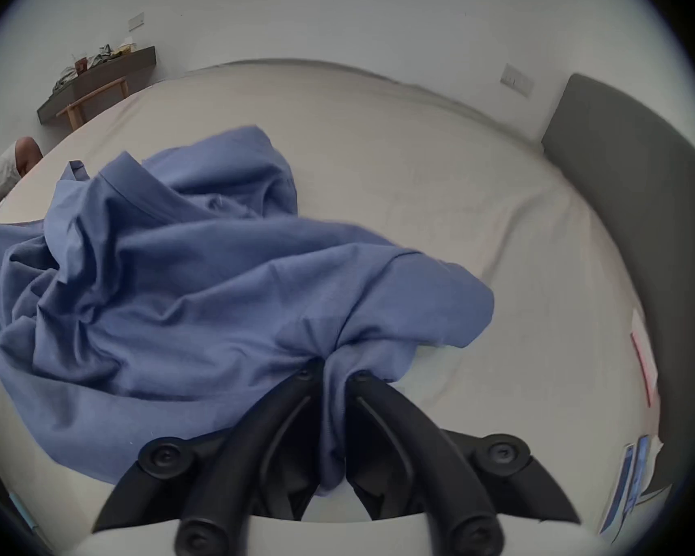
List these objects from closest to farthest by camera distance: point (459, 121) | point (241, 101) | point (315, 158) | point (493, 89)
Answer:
point (315, 158), point (241, 101), point (459, 121), point (493, 89)

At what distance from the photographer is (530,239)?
22.8 cm

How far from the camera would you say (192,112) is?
0.936 feet

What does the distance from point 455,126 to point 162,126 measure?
61.8 cm

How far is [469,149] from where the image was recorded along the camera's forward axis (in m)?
0.356

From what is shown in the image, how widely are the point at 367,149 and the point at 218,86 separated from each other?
0.545 m

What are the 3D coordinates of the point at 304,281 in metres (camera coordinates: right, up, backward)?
(-0.022, -0.002, -0.118)

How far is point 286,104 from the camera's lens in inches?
13.17

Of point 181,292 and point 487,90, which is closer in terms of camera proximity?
point 181,292

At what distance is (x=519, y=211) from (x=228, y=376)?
0.374m

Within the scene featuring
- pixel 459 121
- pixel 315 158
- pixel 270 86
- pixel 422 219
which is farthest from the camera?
pixel 459 121

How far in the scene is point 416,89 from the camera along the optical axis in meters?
0.734

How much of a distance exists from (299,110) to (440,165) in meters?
0.247

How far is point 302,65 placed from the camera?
0.723 meters

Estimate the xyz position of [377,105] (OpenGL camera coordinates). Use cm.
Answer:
(7.0, 37.2, -40.7)

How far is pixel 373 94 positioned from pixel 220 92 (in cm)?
39.2

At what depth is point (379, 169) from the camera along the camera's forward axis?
0.769 ft

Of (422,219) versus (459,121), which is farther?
(459,121)

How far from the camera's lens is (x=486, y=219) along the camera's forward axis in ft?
0.736

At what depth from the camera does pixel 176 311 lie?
0.347ft

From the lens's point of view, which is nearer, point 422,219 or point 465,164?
point 422,219

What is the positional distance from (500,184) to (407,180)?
196 mm

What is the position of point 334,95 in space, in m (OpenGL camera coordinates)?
(-0.024, 0.401, -0.405)
